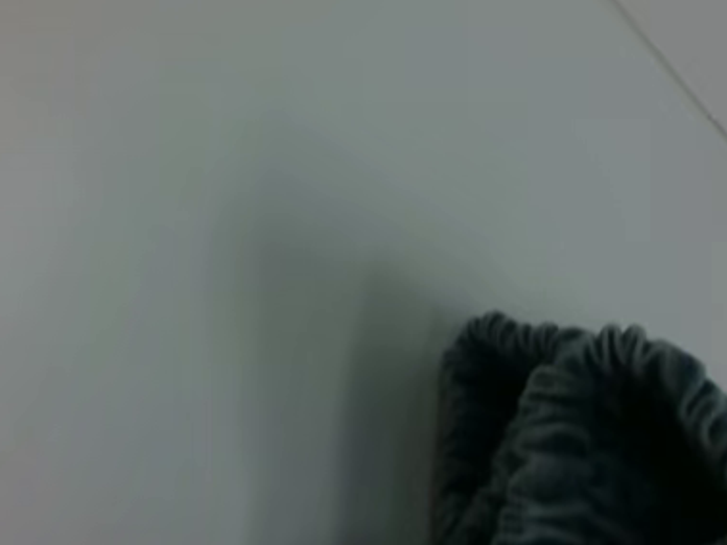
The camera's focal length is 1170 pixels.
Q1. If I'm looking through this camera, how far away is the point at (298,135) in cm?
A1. 24.7 cm

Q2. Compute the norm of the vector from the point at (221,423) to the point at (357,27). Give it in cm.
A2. 11.2 cm

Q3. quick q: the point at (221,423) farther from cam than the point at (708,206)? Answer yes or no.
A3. No

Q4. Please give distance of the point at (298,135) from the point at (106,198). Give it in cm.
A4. 5.7 cm

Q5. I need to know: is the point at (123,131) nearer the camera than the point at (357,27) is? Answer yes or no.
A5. Yes

